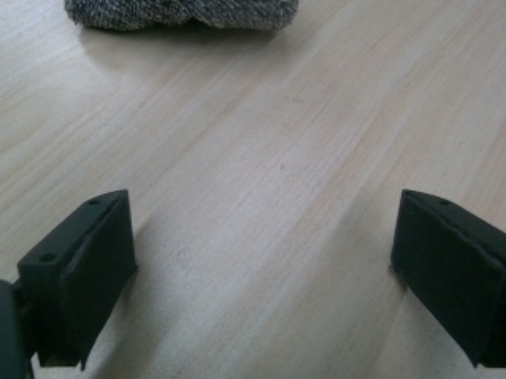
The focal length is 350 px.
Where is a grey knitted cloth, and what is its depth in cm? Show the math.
Position in the image: (108, 13)
Endpoints: (69, 14), (294, 14)
Size in the image = 294 − 69 = 225 px
Real size ≈ 9.5 cm
Depth = focal length × real size ÷ size in the image = 350 × 9.5 ÷ 225 = 14.8 cm
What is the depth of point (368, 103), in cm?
13.5
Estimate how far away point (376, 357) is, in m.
0.093
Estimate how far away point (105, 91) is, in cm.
13.8
